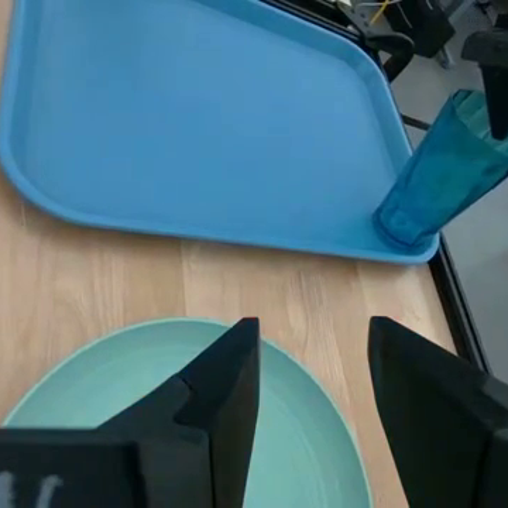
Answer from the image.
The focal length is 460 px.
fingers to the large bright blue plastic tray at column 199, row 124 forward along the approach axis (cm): 36
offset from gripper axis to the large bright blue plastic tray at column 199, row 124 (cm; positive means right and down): [-8, -2]
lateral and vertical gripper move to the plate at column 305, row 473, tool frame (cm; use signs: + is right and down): [2, 20]
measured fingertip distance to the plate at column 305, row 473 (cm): 25
